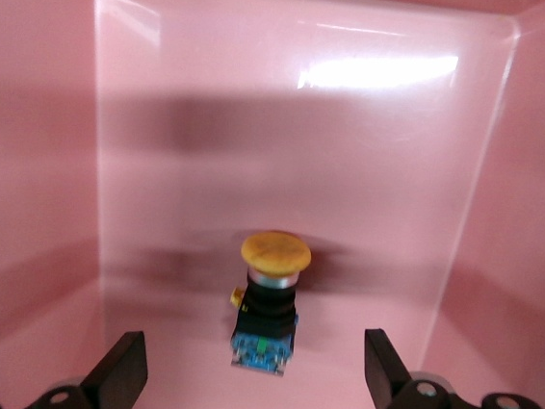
- From the viewpoint of this shot, is the button located at column 269, row 298 under 50 centimetres away? Return a boolean.
- true
- Estimate the camera's range to the point at column 396, row 377. No need to be exact.
- 11 centimetres
- I need the actual distance from the point at column 85, row 165 to the button located at column 269, row 298, not the on-screen one. No need to be exact.
- 13 centimetres
- Give me the range from the camera to the point at column 258, row 233. No need to be exact.
- 22 centimetres
- What is the depth value of the point at column 274, row 97? No need to be exact.
- 20 centimetres
